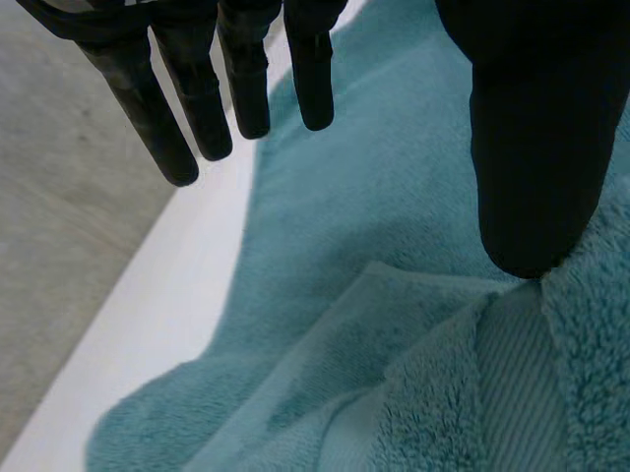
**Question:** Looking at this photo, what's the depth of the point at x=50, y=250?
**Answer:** 51.5cm

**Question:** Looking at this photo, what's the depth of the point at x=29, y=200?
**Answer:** 50.4cm

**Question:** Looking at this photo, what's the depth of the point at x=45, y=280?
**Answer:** 50.8cm

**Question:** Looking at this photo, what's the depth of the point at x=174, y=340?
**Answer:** 37.2cm

